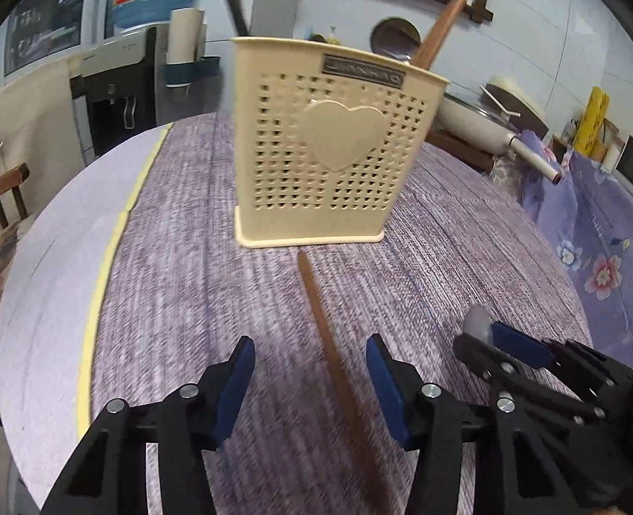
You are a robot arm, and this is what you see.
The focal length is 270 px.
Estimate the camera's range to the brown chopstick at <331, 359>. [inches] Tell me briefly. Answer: From the viewpoint of this photo, the brown chopstick at <331, 359> is 6.0 inches away.
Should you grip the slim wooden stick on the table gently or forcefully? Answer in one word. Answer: Gently
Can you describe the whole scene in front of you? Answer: A round table with a purplish-grey woven covering holds a cream perforated container with a heart on its front, and a thin brown stick lies in front of it. Black gripper parts with blue pads reach in from the bottom and right. Behind the table are a white tiled wall, a pan and other kitchen items.
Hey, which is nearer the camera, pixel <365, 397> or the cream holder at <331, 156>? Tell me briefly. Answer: Looking at pixel <365, 397> and the cream holder at <331, 156>, the camera sits closer to pixel <365, 397>.
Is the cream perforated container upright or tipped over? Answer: It is upright
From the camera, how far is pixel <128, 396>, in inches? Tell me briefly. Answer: In this image, the depth of pixel <128, 396> is roughly 4.3 inches.
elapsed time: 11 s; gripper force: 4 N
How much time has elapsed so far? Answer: 11 seconds
